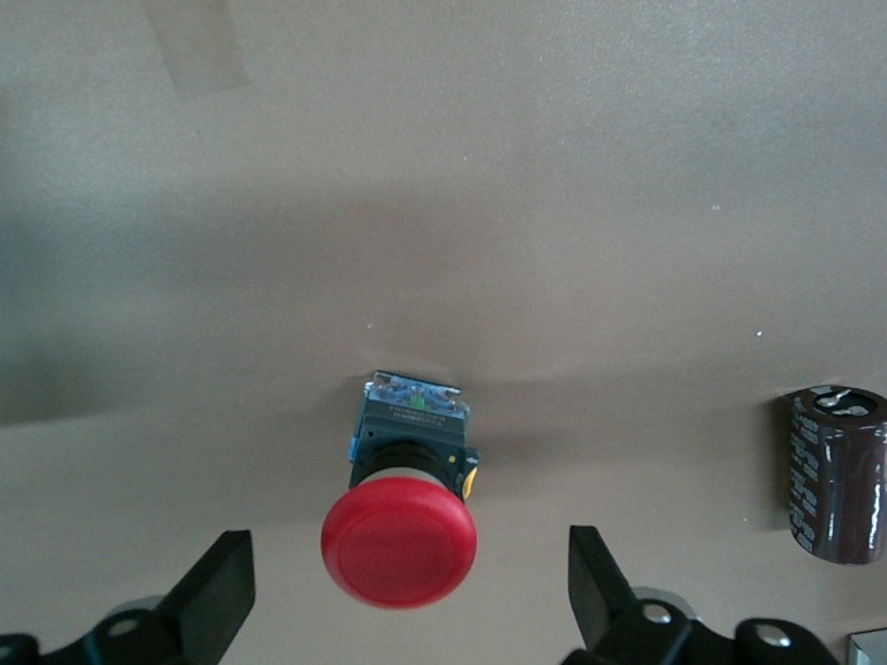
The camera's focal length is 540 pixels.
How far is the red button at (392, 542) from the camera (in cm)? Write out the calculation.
Real span ≈ 3.8 cm
Edge pixels: (322, 542), (476, 542)
Span in pixels = 476 − 322 = 154 px
Depth = focal length × real span / span in pixels = 540 × 3.8 / 154 = 13.3 cm
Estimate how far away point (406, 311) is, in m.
0.19
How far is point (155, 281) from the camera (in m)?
0.18
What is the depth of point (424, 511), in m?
0.13
